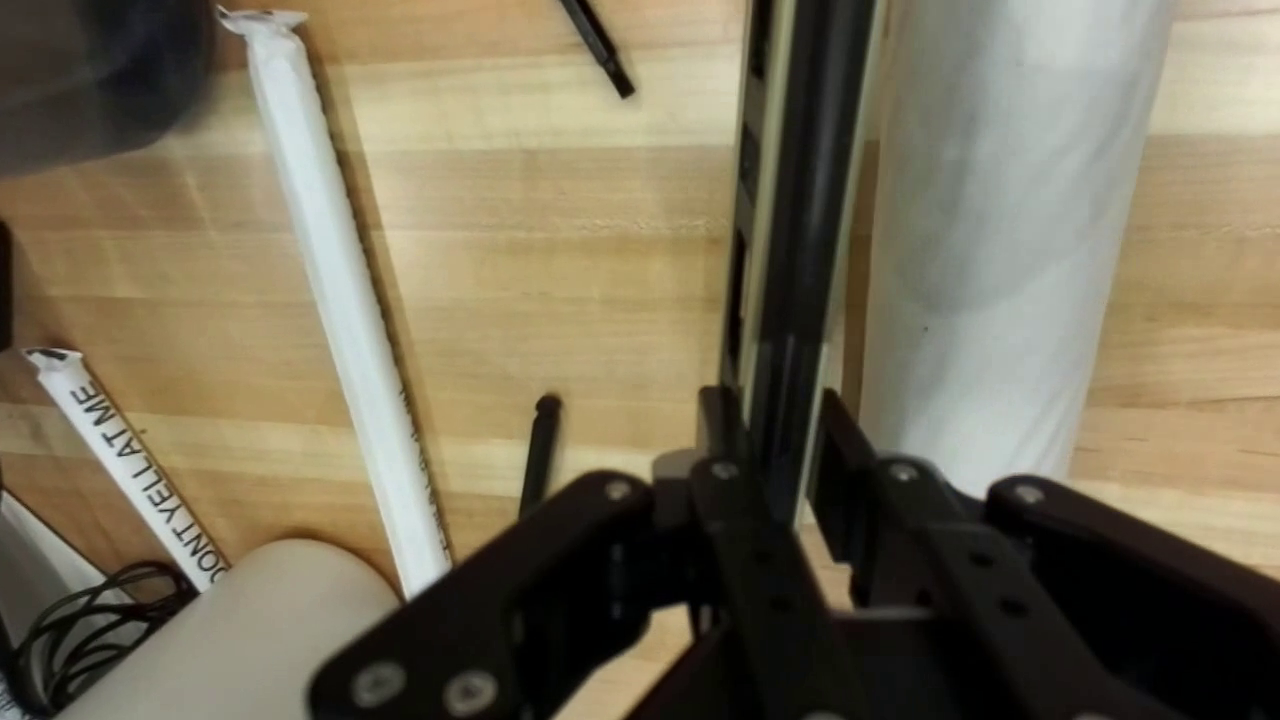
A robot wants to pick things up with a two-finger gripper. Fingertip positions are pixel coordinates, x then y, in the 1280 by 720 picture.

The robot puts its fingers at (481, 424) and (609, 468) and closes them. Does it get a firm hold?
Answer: Yes

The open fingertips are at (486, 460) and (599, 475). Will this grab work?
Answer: Yes

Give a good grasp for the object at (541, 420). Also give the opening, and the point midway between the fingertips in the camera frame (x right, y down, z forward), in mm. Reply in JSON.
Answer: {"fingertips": [[505, 433], [583, 456]], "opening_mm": 31, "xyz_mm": [-36, 31, 272]}

